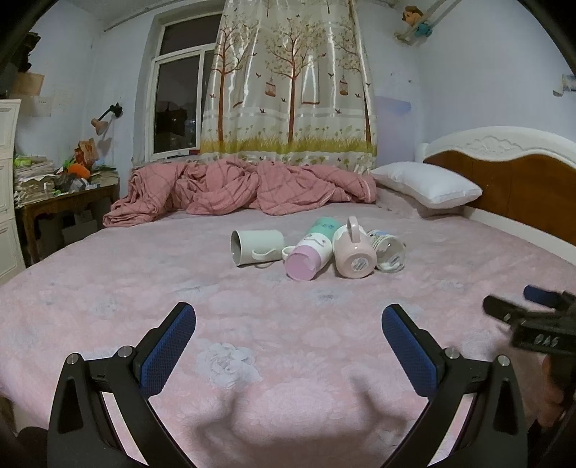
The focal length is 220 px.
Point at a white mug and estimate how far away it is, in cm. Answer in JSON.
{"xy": [256, 247], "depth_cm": 48.3}
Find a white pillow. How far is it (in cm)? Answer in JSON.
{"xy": [428, 187], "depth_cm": 85.4}
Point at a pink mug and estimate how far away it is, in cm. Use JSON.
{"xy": [355, 252], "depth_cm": 40.9}
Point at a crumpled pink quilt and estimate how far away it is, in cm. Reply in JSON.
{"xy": [234, 189], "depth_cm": 109.9}
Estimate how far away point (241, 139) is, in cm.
131.7
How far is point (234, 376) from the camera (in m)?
0.193
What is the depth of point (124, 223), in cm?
88.4
